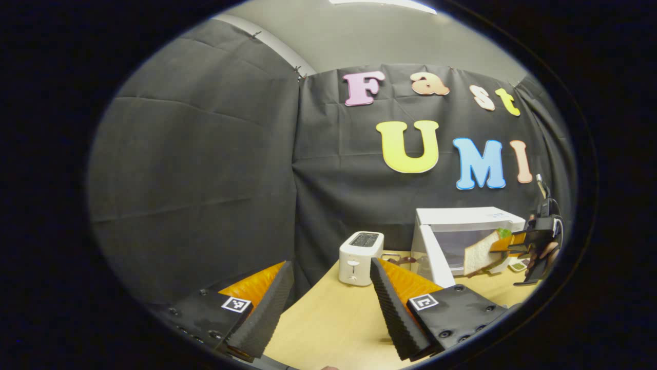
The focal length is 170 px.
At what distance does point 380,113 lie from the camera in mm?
864

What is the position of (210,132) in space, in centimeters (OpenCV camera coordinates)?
(-48.3, -25.5, 50.8)

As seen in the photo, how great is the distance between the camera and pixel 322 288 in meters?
0.494

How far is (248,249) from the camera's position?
0.630 m

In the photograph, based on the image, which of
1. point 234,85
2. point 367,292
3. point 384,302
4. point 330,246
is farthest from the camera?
point 330,246

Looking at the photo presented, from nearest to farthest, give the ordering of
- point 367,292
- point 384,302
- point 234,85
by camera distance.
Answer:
point 384,302, point 367,292, point 234,85

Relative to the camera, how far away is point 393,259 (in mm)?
547

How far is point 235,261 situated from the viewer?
557 millimetres

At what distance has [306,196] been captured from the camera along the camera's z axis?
962mm

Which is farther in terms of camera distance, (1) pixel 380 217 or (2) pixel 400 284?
(1) pixel 380 217

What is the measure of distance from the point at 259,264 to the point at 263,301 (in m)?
0.748

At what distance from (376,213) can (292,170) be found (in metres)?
0.570

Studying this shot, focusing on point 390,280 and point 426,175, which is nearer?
point 390,280

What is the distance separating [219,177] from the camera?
55.2 cm

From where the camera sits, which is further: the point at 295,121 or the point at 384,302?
the point at 295,121

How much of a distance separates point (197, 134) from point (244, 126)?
0.254 m

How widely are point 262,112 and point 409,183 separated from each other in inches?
35.66

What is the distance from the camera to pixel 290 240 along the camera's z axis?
881 millimetres

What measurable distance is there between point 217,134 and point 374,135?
2.619ft

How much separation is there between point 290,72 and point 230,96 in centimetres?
69.5

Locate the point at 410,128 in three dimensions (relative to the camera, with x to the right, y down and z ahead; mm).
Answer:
(463, -379, 792)

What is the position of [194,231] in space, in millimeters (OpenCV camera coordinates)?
(-489, 180, 427)

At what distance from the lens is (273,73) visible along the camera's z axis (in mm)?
814
